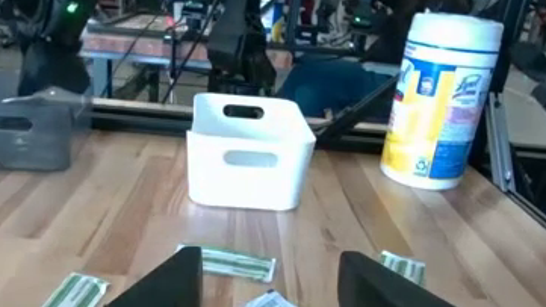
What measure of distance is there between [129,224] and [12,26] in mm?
240

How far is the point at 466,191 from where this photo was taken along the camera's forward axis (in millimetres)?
675

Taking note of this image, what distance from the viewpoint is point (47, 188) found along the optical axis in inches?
20.96

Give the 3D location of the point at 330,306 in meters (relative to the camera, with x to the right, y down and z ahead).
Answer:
(0.045, 0.123, 0.390)

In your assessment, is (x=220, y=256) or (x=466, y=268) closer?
(x=220, y=256)

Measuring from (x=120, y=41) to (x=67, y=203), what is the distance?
4.577 feet

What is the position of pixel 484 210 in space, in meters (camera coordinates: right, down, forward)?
(0.258, 0.072, 0.617)

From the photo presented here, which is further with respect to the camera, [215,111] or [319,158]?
[319,158]

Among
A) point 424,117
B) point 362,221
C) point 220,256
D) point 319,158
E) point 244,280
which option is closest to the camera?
point 244,280

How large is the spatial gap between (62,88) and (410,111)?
411 millimetres

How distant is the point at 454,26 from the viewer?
1.951 ft

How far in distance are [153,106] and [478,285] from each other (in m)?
0.55

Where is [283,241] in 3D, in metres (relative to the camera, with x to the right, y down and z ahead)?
(0.009, 0.087, 0.483)

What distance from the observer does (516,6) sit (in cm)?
73.9

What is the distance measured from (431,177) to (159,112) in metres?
0.42

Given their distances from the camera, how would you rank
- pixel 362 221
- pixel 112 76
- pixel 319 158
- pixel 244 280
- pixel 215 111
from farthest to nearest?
1. pixel 112 76
2. pixel 319 158
3. pixel 215 111
4. pixel 362 221
5. pixel 244 280

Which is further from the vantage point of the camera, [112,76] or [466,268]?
[112,76]

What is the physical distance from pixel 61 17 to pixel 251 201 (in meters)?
0.28

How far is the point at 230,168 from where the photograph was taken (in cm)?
51.9

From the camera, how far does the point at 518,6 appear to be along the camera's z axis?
0.74 meters

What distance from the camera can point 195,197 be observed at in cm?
53.5

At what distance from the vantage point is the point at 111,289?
37.3 centimetres

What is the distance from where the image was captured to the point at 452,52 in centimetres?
59.7
